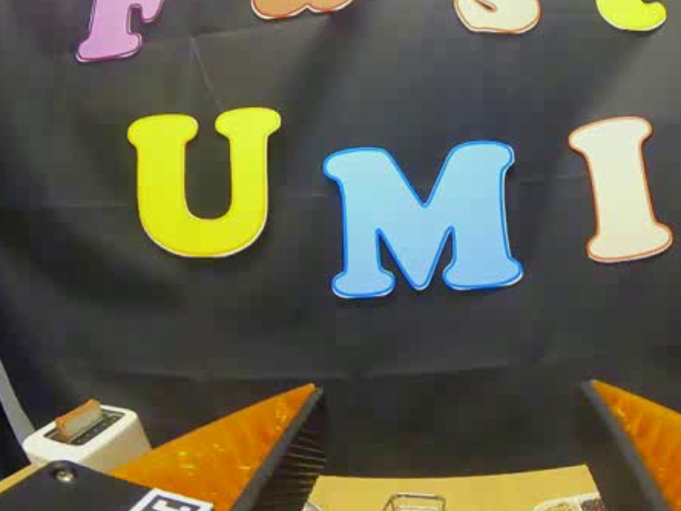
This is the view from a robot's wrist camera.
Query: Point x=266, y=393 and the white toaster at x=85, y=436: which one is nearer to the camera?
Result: The white toaster at x=85, y=436.
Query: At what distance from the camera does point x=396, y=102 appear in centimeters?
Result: 84.8 cm.
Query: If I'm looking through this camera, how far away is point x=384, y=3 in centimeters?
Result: 85.1 cm.
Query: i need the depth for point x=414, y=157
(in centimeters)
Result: 84.4 cm.
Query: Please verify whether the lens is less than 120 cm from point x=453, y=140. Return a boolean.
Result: True
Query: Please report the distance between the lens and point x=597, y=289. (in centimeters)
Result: 78.6 cm.
